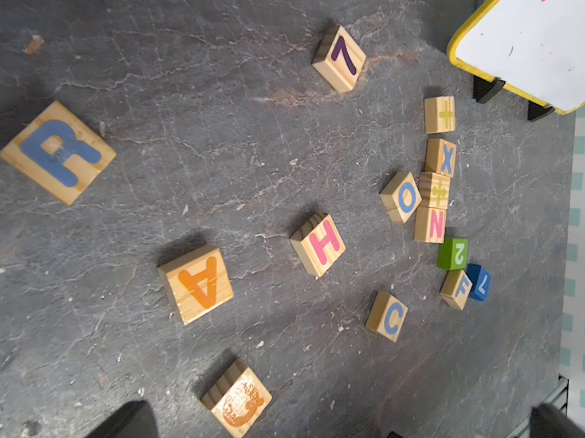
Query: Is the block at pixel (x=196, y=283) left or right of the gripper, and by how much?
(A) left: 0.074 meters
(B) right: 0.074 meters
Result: A
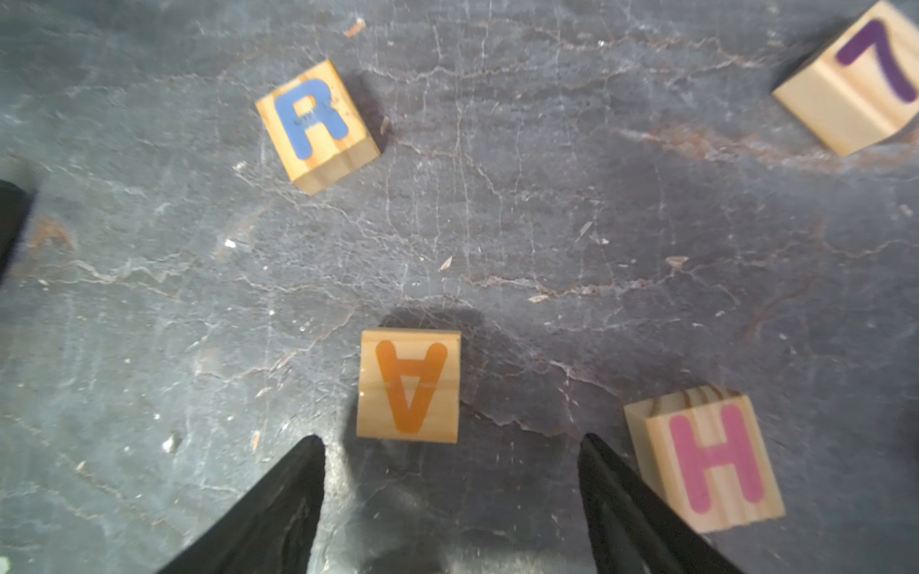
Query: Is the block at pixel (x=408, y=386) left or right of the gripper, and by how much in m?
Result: Left: 0.014 meters.
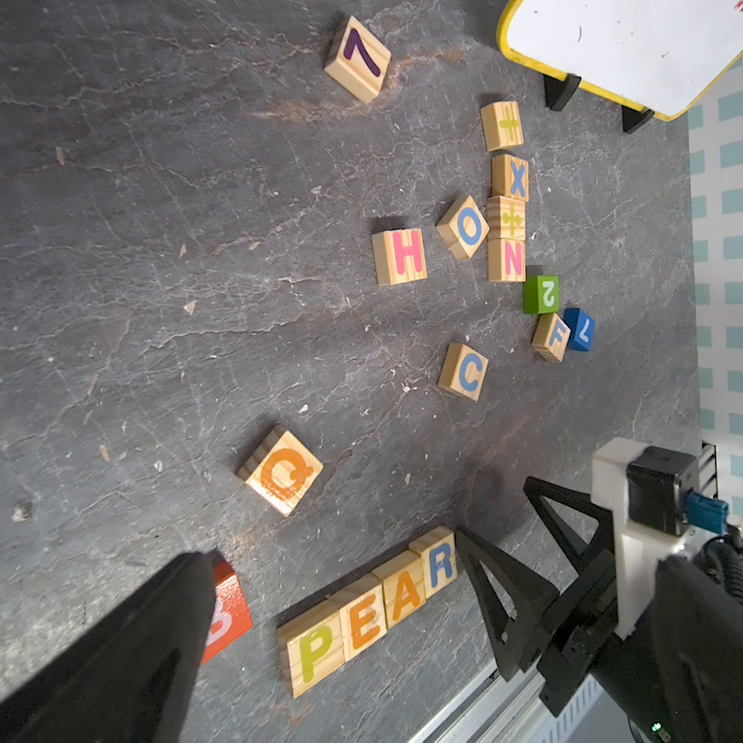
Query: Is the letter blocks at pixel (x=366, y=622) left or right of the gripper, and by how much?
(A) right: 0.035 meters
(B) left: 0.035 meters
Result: B
